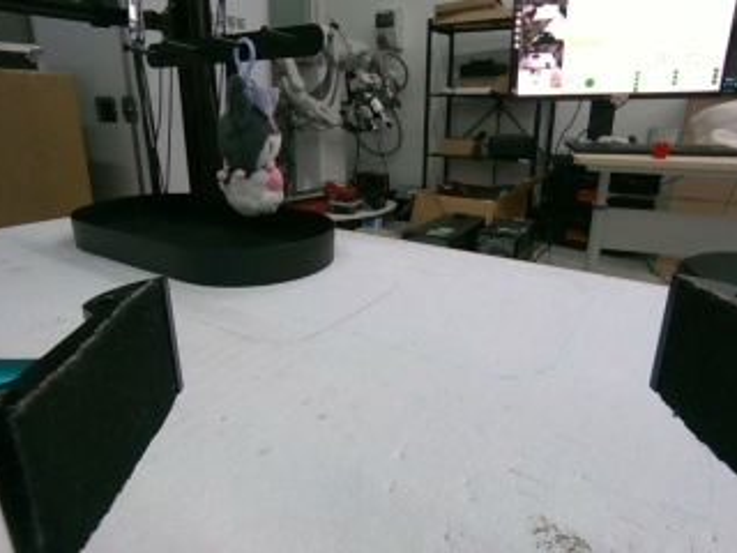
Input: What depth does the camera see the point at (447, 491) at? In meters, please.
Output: Approx. 0.185 m
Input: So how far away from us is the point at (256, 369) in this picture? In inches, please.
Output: Approx. 10.5 in
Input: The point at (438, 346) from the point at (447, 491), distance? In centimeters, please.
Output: Approx. 11.6 cm
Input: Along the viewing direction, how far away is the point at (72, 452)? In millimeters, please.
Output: Approx. 60 mm
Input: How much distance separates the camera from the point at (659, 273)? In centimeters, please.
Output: Approx. 239.3 cm
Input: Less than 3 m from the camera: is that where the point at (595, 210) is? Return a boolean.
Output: True
